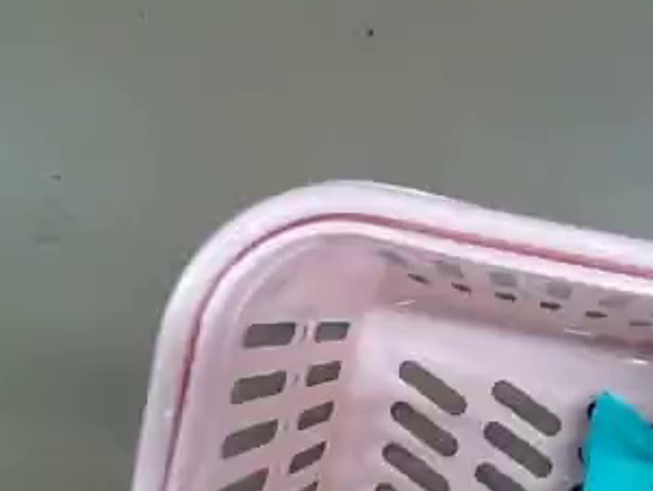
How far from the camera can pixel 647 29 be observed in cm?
34.6

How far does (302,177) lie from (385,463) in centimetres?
13.0

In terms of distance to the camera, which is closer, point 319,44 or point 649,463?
point 649,463

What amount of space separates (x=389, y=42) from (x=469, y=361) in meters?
0.141

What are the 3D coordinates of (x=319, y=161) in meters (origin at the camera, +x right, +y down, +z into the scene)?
(-0.002, -0.035, 0.375)

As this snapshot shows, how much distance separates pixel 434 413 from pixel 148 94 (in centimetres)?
19.0

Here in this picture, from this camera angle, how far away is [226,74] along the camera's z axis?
38.8cm

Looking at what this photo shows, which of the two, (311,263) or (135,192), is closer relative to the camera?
(311,263)

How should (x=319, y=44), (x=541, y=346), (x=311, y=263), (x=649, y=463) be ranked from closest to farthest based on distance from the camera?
(x=311, y=263) < (x=649, y=463) < (x=541, y=346) < (x=319, y=44)

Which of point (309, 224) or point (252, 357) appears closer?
point (309, 224)

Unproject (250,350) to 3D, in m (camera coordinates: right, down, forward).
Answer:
(-0.022, 0.031, 0.250)

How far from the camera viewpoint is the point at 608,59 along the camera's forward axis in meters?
0.349

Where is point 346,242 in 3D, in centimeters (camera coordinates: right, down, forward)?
(0.6, 0.0, 22.7)

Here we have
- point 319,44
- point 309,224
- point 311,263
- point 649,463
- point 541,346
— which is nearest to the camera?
point 309,224

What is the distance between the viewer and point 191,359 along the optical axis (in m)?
0.224

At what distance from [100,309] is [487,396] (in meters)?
0.178

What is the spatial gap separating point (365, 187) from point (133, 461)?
0.224 metres

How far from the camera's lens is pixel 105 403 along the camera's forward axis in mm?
391

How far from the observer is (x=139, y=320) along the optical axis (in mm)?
389

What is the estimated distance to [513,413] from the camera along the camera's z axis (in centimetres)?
34.6

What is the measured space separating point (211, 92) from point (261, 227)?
184 millimetres

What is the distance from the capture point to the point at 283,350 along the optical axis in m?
0.277

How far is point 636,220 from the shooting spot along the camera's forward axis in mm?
341
